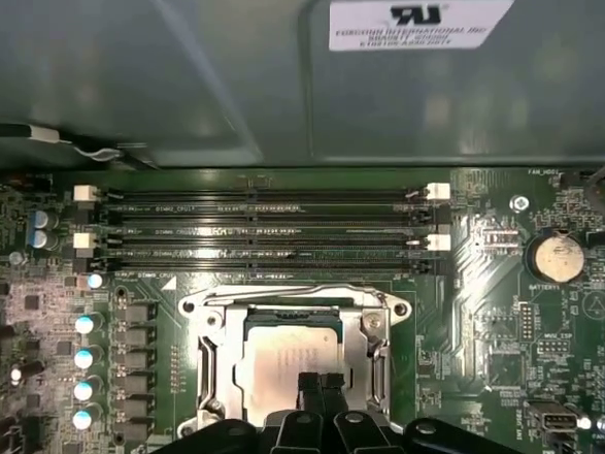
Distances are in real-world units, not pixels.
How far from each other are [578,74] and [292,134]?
0.08m

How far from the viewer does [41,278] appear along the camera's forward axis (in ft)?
0.61

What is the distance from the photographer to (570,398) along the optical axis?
175mm

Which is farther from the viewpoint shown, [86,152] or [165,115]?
[86,152]

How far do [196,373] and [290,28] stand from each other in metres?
0.15

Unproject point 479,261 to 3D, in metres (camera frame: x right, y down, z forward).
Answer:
(0.078, 0.015, 0.180)

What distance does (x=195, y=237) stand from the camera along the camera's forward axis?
0.601 ft

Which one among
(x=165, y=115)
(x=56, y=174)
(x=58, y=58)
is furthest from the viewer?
(x=56, y=174)

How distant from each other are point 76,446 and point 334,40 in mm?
200

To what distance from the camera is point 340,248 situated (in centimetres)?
18.0

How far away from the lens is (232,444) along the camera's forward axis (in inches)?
3.97

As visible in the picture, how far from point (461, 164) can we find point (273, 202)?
0.08 metres

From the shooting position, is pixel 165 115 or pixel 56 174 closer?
pixel 165 115

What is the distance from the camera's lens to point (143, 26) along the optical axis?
0.255 ft

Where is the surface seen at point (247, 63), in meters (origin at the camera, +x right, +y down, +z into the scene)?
(-0.012, -0.036, 0.091)

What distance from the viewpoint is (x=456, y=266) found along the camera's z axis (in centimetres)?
18.0

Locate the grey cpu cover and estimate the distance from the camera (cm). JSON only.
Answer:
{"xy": [293, 365], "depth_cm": 17.1}

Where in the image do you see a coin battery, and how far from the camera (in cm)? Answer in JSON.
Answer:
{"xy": [557, 257], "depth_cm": 17.3}

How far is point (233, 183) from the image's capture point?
0.18 m
